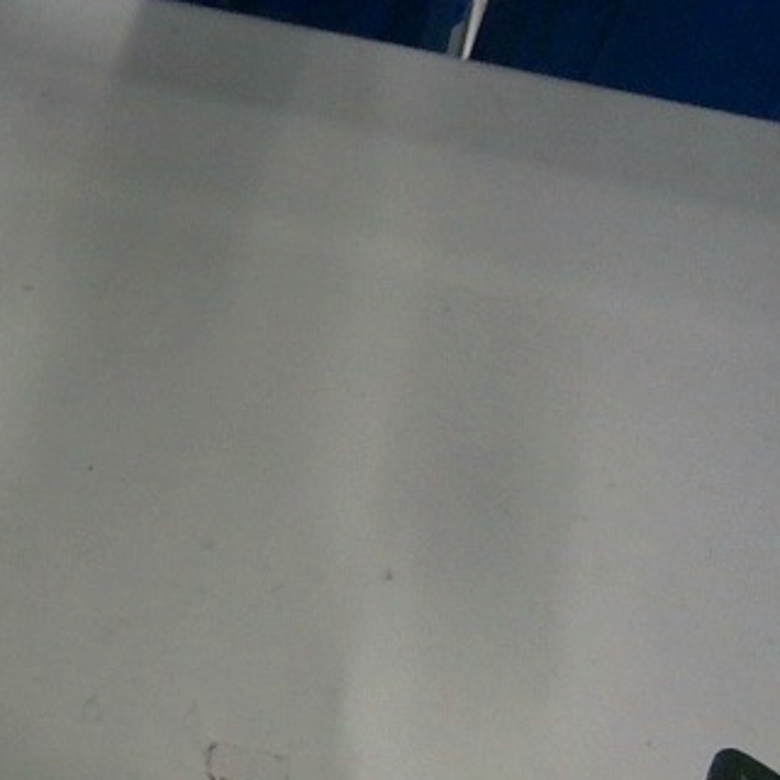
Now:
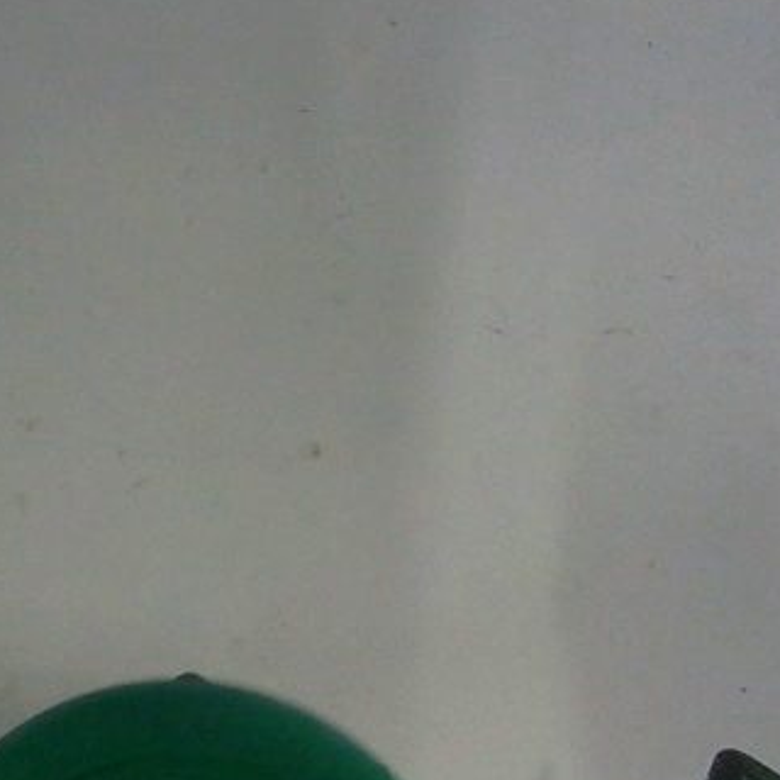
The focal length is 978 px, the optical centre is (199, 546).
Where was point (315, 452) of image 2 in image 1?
[388, 578]
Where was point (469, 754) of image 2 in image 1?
[478, 775]
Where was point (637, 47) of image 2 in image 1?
[602, 337]
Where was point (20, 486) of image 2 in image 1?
[200, 584]
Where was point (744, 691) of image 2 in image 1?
[653, 750]
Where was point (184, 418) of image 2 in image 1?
[306, 549]
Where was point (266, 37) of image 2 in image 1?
[366, 310]
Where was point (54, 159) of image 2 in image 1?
[228, 377]
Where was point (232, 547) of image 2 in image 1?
[334, 634]
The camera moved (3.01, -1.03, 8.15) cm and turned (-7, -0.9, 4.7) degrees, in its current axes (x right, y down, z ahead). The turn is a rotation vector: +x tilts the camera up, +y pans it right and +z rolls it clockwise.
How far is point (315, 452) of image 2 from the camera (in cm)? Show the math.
In image 1: (388, 578)
Lens distortion: small
With the camera's turn undone = (388, 578) rotated by (7, 0.9, -4.7) degrees = (402, 442)
Parallax in x = 402 - 315 = 87 px
Pixels from centre = 402 - 199 = 203 px
Depth = (focal length * move right - pixels from centre * move ahead) / parallax = (978 * 3.01 - 203 * 8.15) / 87 = (2943.78 - 1654.45) / 87 = 1289.33 / 87 = 14.8 cm
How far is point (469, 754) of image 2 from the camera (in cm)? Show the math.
In image 1: (478, 775)
Lens distortion: small
With the camera's turn undone = (478, 775) rotated by (7, 0.9, -4.7) degrees = (502, 629)
Parallax in y = 629 - 754 = -125 px
Pixels from centre = 629 - 546 = 83 px
Depth = (focal length * move down - pixels from centre * move ahead) / parallax = (978 * (-1.03) - 83 * 8.15) / (-125) = (-1007.34 - 676.45) / (-125) = -1683.79 / (-125) = 13.5 cm
